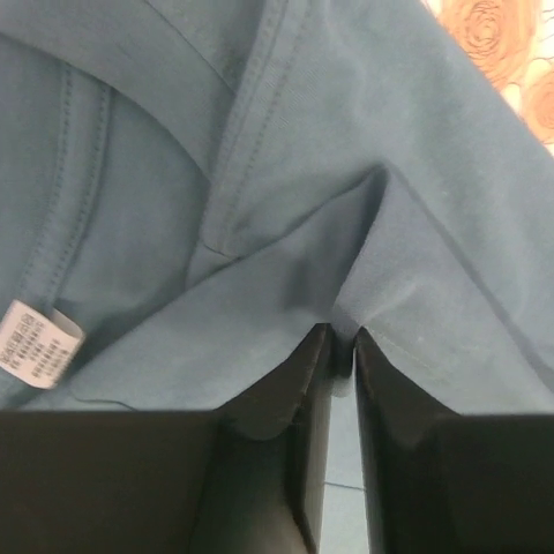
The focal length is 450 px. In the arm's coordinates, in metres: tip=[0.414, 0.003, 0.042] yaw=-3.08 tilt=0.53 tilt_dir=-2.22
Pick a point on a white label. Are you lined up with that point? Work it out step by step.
White label: at (34, 346)
Spot straight below the gripper: (339, 335)
Offset right in the image ~ -0.090 m
Offset up in the image ~ 0.009 m (measured in the arm's xy plane; from this camera angle, the point appears below the landing spot)
Image right, in the arm's axes = (cos(yaw), sin(yaw)) = (cos(-3.08), sin(-3.08)) = (-0.998, -0.062)
Image up, in the arm's axes = (-sin(yaw), cos(yaw)) = (0.062, -0.998)
Move = offset right * image right + offset up * image up = -0.090 * (-0.998, -0.062) + 0.009 * (0.062, -0.998) = (0.090, -0.003) m
New position = tip + move = (0.414, 0.003) + (0.090, -0.003) = (0.504, 0.000) m
Length of the move = sqrt(0.090**2 + (-0.003)**2) = 0.090 m
Lined up (within 0.02 m)? 0.090 >= 0.02, so no
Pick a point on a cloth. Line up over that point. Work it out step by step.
Cloth: at (210, 187)
Spot straight below the gripper: (339, 335)
Offset right in the image ~ -0.033 m
Offset up in the image ~ 0.048 m
Image right, in the arm's axes = (cos(yaw), sin(yaw)) = (cos(-3.08), sin(-3.08)) = (-0.998, -0.062)
Image up, in the arm's axes = (-sin(yaw), cos(yaw)) = (0.062, -0.998)
Move = offset right * image right + offset up * image up = -0.033 * (-0.998, -0.062) + 0.048 * (0.062, -0.998) = (0.036, -0.046) m
New position = tip + move = (0.414, 0.003) + (0.036, -0.046) = (0.450, -0.043) m
Length of the move = sqrt(0.036**2 + (-0.046)**2) = 0.058 m
Lined up to begin with (within 0.02 m)? 0.058 >= 0.02, so no
